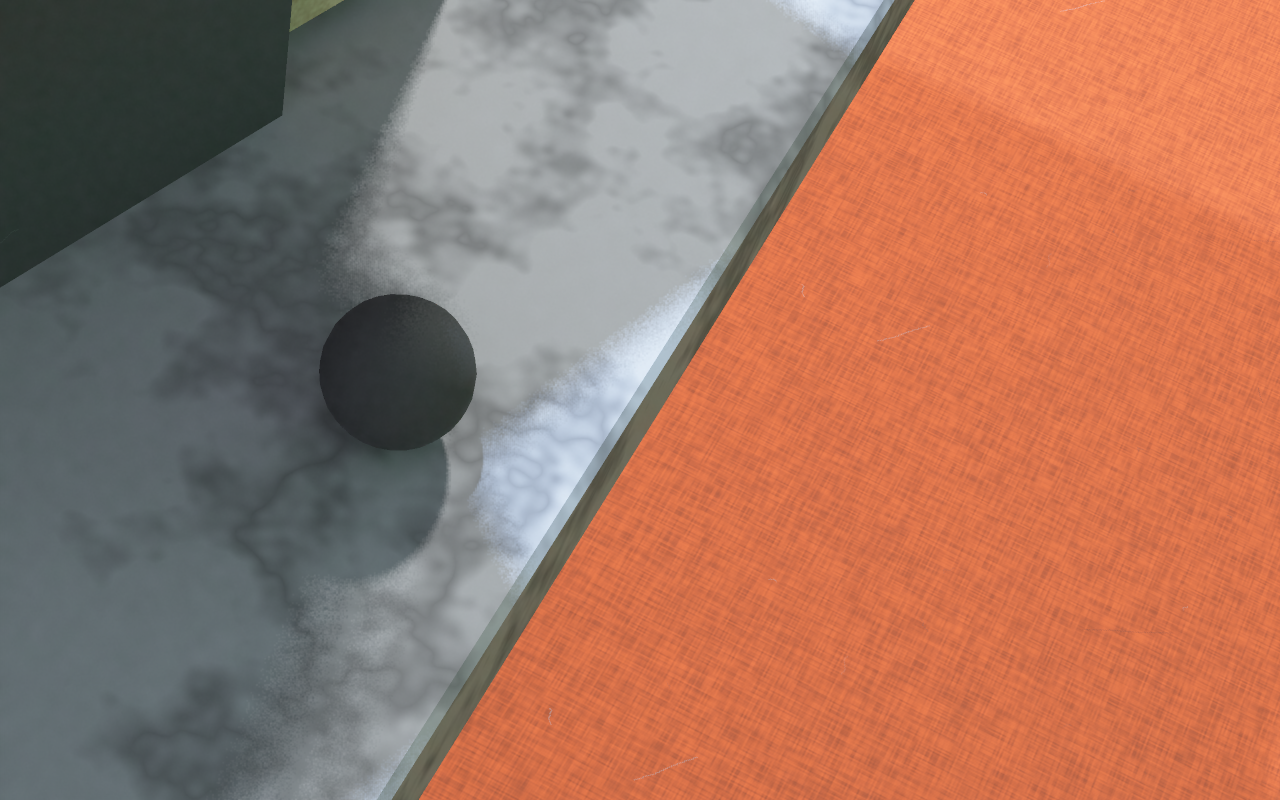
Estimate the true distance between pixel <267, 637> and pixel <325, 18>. ~169 millimetres
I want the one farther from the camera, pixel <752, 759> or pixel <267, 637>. The farther one is pixel <752, 759>.
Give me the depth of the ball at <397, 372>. Maybe 480 millimetres.
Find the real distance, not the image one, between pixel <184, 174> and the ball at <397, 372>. Approximately 89 millimetres.
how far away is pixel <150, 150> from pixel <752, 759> Close to 753 millimetres.
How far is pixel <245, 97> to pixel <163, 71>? Around 33 millimetres, point to point.
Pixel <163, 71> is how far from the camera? 506 millimetres.
